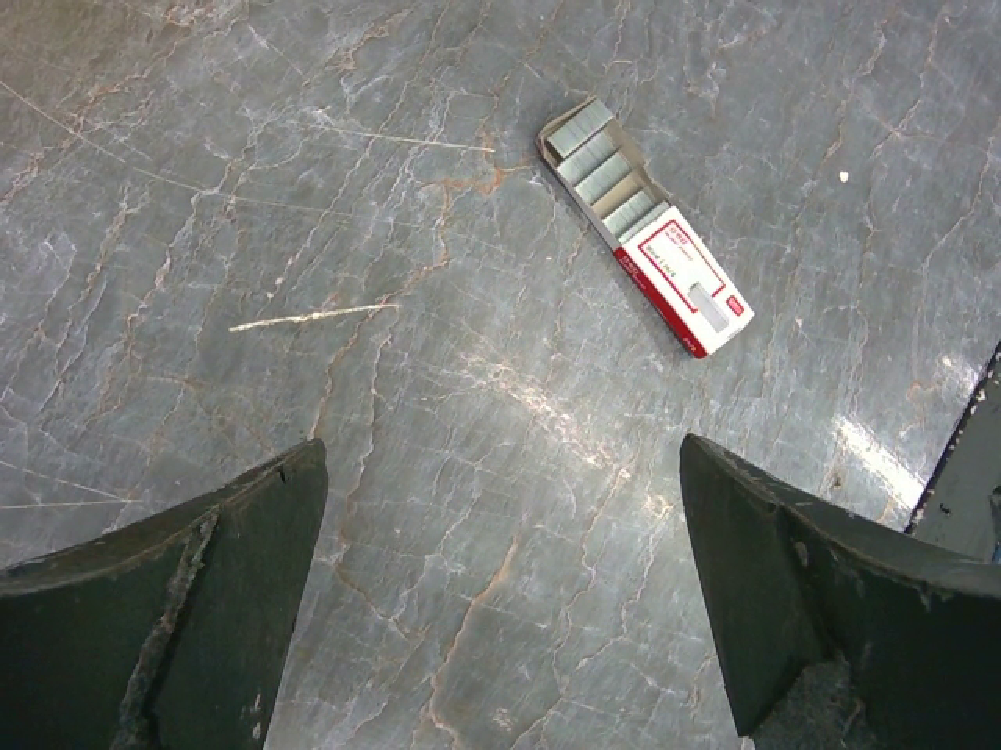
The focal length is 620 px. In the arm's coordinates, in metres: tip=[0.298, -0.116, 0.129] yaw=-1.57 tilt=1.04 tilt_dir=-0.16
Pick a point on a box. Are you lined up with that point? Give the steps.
Box: at (596, 160)
Where the gripper would land if it went straight down: (428, 461)
Gap right in the image: about 0.081 m
Gap up in the image: about 0.149 m
Image right, in the arm's axes = (cos(yaw), sin(yaw)) = (cos(-1.57), sin(-1.57)) = (0.001, -1.000)
Image up, in the arm's axes = (-sin(yaw), cos(yaw)) = (1.000, 0.001)
Move = gap right * image right + gap up * image up = 0.081 * (0.001, -1.000) + 0.149 * (1.000, 0.001) = (0.149, -0.081) m
Target = tip + move = (0.298, -0.116) + (0.149, -0.081) = (0.447, -0.197) m
Distance to move = sqrt(0.149^2 + (-0.081)^2) = 0.170 m
Lined up (within 0.02 m)? 0.170 >= 0.02, so no
